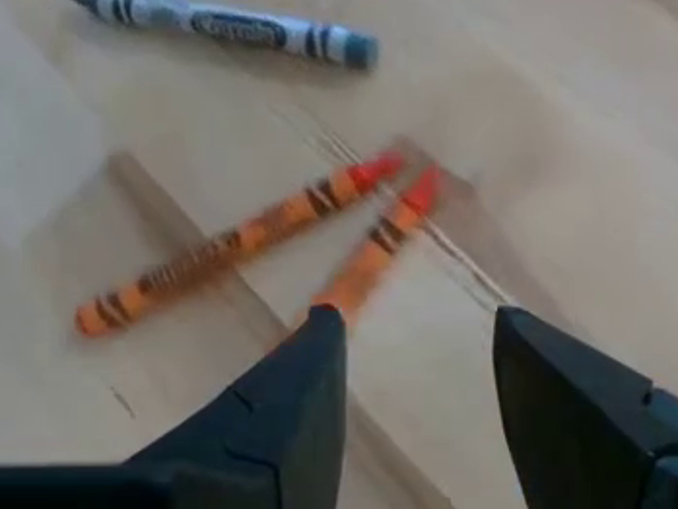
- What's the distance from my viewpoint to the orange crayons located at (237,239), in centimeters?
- The depth is 16.4 cm.
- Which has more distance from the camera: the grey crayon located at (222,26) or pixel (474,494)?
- My answer is the grey crayon located at (222,26).
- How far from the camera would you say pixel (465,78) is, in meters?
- Depth: 0.163 m.
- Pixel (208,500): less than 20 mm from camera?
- No.
